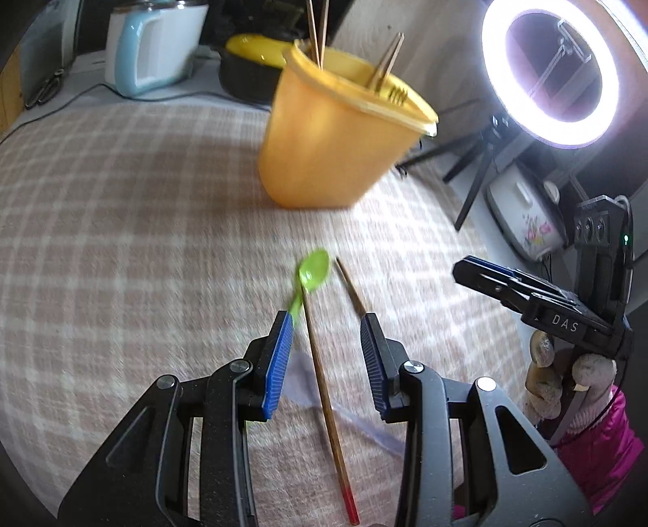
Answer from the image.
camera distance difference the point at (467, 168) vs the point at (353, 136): 18.3 inches
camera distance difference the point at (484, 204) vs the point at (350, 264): 11.7 inches
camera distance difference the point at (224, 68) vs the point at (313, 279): 2.2 inches
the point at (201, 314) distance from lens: 6.5 inches
